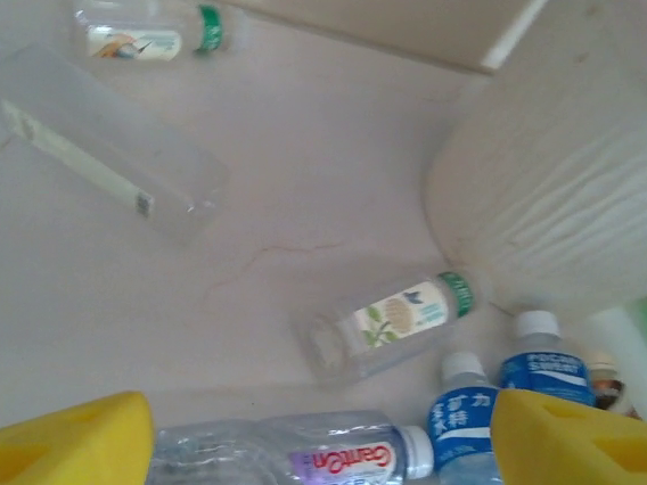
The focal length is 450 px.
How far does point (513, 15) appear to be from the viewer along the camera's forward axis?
0.559 m

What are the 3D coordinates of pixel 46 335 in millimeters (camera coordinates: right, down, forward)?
(-176, 59, 278)

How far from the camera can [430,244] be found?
423mm

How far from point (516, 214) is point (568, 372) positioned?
0.120m

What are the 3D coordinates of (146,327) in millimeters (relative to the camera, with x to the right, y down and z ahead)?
(-121, 58, 301)

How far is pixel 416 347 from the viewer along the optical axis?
0.306 meters

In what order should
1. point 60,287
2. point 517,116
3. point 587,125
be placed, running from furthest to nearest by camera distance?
point 517,116
point 60,287
point 587,125

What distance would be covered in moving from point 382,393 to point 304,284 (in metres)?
0.102

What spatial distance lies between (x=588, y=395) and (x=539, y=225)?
126 mm

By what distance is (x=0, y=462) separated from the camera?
0.228 ft

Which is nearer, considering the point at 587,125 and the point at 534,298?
the point at 587,125

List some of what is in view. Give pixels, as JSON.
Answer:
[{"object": "clear pink-labelled bottle", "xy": [279, 467]}]

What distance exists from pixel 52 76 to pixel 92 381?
21.9 cm

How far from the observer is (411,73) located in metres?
0.550

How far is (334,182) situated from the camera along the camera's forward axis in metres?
0.422

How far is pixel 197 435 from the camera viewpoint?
0.246 m

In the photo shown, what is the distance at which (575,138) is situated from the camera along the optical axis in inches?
11.01

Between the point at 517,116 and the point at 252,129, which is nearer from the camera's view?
the point at 517,116
